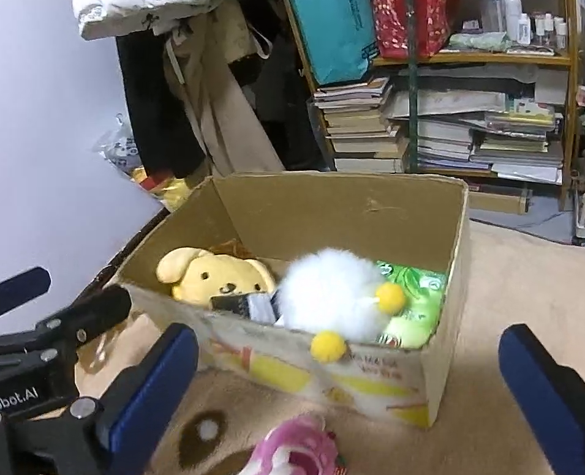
Roughly how far is the spot at x=296, y=245 from the white fluffy toy at x=332, y=299 in the actual scene? A rough figure will do.
Straight line: 7 in.
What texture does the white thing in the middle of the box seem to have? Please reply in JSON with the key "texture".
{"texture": "fluffy"}
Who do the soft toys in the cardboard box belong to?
The photo doesn't show who owns them.
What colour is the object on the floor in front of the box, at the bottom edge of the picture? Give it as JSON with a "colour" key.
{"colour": "pink"}
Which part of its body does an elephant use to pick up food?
Its trunk
